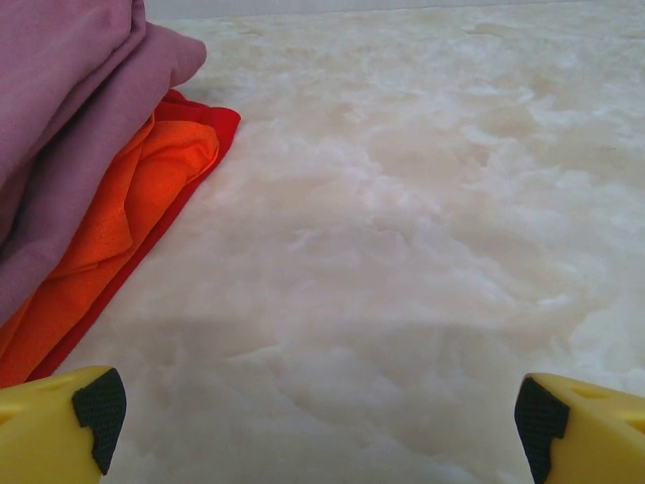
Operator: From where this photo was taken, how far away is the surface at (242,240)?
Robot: 20.7 cm
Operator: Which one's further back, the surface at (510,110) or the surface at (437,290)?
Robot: the surface at (510,110)
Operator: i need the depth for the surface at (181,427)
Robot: 14.7 cm
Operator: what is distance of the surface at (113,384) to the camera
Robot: 9.2 cm
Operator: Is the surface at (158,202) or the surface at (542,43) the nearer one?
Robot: the surface at (158,202)
